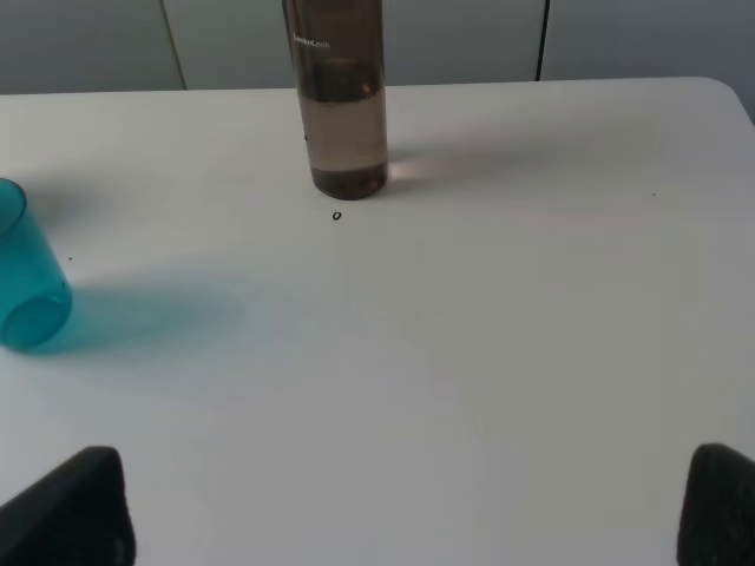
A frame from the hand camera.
If you swept your gaze across the photo from one side edge to the other, which edge, left or right, should you start from to reach the cup as early as possible?
Left
To push the cup toward the gripper, which side of it should your hand go on, right or left, as seen from the camera?
Left
A scan reads the image's pixels row by row starting from the top. Which does it reach first, the bottle @ (x=334, y=34) or the cup?
The bottle
